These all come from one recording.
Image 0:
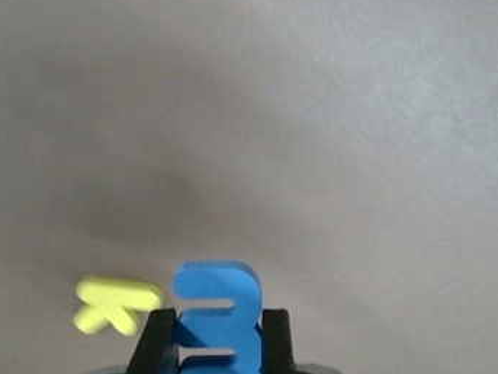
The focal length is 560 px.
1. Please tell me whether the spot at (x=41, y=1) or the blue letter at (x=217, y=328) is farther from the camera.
the spot at (x=41, y=1)
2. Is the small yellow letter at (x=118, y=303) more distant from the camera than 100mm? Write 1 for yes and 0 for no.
1
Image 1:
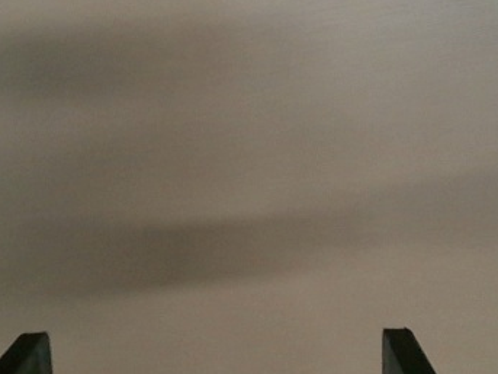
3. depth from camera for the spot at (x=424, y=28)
236mm
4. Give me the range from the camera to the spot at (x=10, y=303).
271mm
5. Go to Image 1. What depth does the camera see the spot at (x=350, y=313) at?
273mm
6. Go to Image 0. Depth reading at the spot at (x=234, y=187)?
229mm
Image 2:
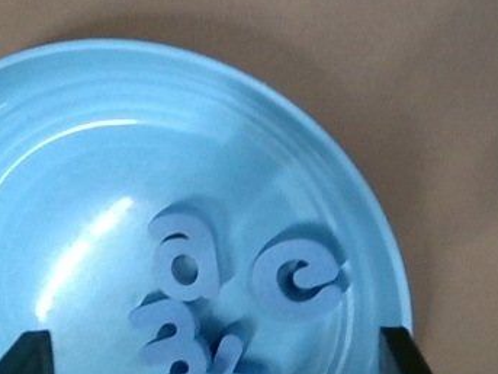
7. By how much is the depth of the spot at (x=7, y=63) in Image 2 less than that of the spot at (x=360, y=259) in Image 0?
55mm
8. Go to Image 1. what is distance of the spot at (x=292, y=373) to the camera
281mm
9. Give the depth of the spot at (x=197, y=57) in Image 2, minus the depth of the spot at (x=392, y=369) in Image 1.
32mm
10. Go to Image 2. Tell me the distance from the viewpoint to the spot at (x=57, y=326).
230mm
